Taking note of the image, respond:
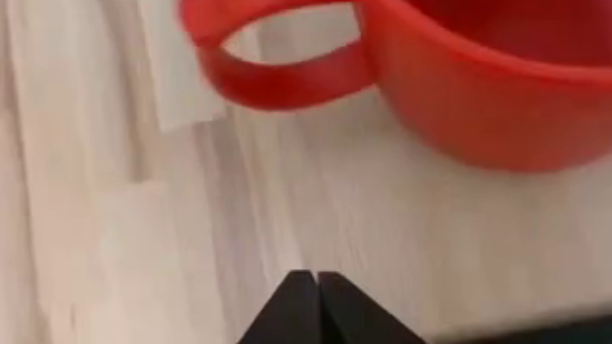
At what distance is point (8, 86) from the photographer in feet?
1.250

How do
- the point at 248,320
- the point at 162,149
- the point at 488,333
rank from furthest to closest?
the point at 162,149
the point at 248,320
the point at 488,333

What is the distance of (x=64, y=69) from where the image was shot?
1.233ft

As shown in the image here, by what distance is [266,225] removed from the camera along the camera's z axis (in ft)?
1.098

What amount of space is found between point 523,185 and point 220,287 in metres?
0.169

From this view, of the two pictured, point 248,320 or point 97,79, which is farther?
point 97,79

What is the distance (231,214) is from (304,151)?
54mm

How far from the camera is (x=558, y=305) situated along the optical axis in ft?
0.993

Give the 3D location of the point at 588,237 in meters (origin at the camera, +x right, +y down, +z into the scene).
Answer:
(0.139, 0.032, 0.306)

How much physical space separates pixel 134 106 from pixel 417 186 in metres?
0.173

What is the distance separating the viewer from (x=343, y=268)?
324 millimetres

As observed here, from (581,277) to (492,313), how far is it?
0.046m

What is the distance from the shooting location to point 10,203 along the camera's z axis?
366 millimetres

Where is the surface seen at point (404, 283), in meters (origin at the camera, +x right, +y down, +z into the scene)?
(0.051, 0.058, 0.317)

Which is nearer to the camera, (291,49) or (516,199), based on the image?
(516,199)

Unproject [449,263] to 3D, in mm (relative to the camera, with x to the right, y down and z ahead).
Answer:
(73, 47, 315)

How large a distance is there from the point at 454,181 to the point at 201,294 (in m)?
0.150

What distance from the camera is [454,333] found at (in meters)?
0.308

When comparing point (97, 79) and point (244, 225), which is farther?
point (97, 79)

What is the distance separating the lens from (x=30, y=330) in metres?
0.348

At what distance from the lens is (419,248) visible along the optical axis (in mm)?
319

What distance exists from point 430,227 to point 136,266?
16.7 centimetres

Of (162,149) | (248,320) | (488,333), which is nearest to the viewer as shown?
(488,333)
